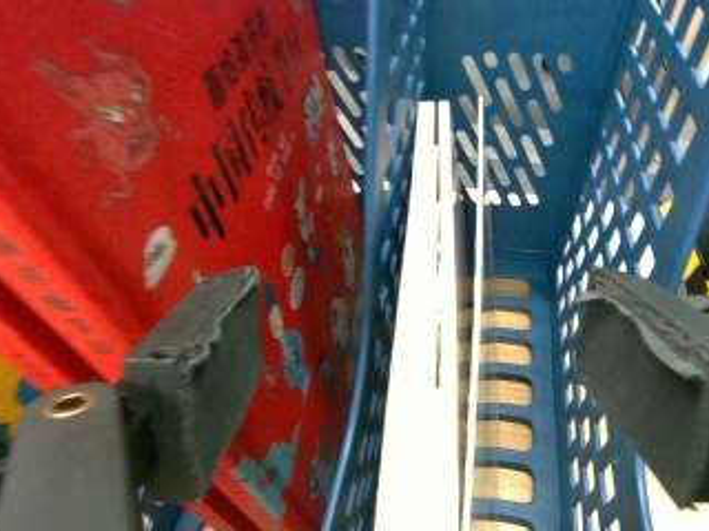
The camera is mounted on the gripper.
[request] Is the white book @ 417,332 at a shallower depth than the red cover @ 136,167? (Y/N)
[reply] N
